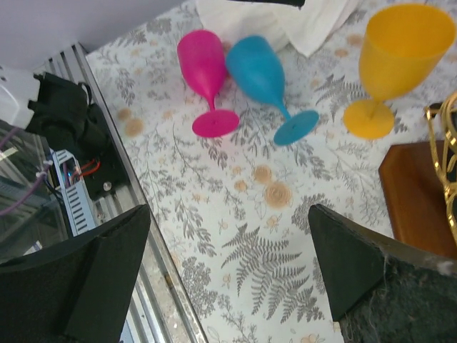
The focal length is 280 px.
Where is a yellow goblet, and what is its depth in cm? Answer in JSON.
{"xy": [408, 36], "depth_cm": 31.4}
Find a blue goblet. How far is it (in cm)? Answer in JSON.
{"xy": [253, 63], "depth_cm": 42.9}
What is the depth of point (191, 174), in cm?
45.4
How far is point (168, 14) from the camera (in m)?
0.622
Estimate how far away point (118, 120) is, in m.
0.527
